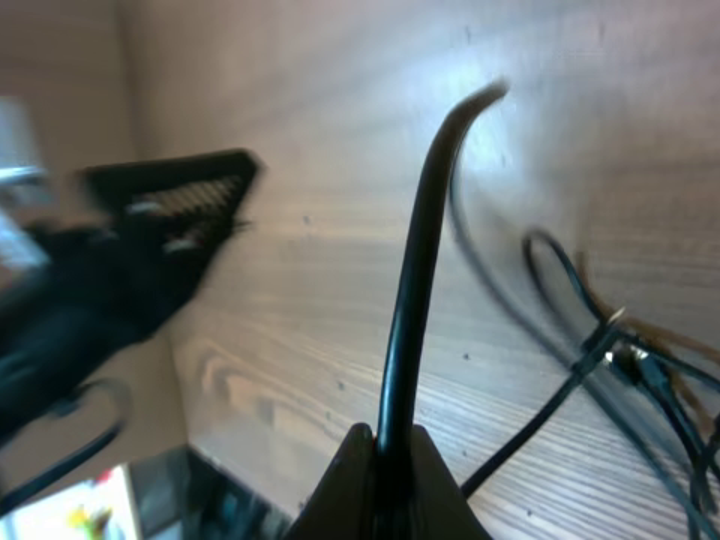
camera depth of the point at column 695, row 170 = 260 mm
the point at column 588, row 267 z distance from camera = 316 mm
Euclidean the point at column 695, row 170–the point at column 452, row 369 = 241 mm
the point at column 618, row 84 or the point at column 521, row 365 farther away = The point at column 521, row 365
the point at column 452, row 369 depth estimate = 421 mm
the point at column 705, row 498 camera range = 286 mm
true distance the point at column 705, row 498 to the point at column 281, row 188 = 472 mm
